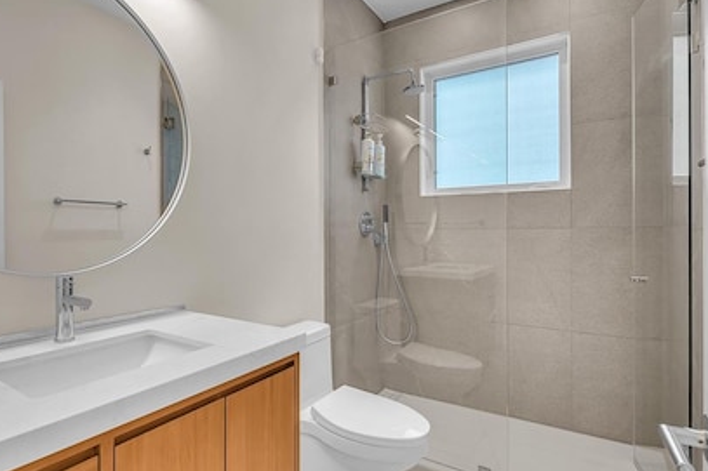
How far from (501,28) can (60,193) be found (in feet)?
6.55

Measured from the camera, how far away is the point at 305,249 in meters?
2.20

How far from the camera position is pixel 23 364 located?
0.96m

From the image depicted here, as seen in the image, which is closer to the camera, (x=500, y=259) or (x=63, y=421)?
(x=63, y=421)

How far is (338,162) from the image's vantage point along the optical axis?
236 cm

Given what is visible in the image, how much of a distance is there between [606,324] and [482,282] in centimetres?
80

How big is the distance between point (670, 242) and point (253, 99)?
6.20ft

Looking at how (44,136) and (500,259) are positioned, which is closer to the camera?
(44,136)

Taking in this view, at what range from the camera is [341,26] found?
249 centimetres

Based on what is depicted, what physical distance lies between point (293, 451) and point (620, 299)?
1.99 m

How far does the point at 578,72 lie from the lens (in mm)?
2487

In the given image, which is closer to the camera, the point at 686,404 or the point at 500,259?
the point at 686,404

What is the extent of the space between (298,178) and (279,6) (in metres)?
0.82

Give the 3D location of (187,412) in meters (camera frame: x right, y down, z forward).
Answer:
(-0.36, 0.37, 0.87)

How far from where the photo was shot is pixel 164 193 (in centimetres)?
141

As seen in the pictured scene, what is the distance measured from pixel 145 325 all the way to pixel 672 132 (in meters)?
2.14

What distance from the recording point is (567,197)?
252 cm

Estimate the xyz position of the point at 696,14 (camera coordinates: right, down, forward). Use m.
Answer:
(1.18, -0.77, 1.64)

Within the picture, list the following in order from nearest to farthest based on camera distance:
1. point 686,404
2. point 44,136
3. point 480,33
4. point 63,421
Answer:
point 63,421 → point 44,136 → point 686,404 → point 480,33

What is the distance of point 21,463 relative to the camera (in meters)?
0.58

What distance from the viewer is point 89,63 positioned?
1.21 metres

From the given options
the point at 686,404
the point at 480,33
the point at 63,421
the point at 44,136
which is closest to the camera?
the point at 63,421

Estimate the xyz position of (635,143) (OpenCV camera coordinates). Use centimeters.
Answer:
(136, -45, 227)
